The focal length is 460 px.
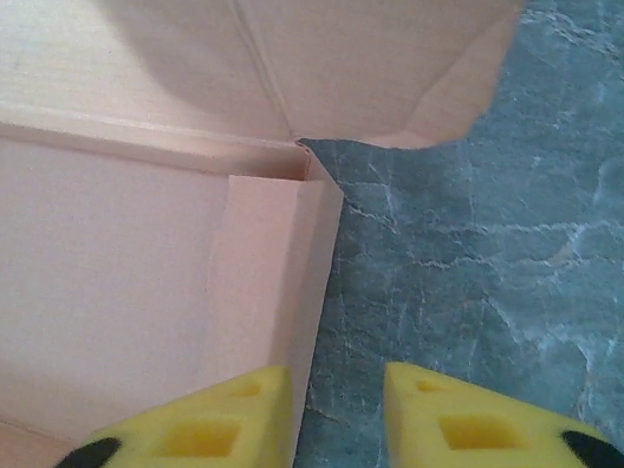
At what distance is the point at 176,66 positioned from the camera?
0.149m

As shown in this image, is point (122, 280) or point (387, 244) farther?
point (122, 280)

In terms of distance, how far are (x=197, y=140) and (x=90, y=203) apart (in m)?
0.048

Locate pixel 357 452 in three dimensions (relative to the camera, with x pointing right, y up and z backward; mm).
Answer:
(14, -66, -142)

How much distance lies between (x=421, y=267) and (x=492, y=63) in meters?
0.063

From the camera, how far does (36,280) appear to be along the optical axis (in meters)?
0.168

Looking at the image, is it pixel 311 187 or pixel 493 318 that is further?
pixel 493 318

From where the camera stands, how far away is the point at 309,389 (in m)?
0.146

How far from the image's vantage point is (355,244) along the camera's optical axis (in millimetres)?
142

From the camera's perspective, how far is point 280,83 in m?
0.139

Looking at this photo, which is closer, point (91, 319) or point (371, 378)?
point (371, 378)

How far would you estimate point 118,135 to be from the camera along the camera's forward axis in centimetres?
15.5

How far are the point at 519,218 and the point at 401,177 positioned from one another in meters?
0.036

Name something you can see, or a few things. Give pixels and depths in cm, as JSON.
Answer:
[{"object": "paper box", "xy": [93, 285], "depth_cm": 16.2}]

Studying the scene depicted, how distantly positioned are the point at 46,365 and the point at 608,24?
0.210m

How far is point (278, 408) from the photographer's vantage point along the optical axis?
8.1 cm

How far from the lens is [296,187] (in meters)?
0.100

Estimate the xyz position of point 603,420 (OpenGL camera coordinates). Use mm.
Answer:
(81, -52, -126)
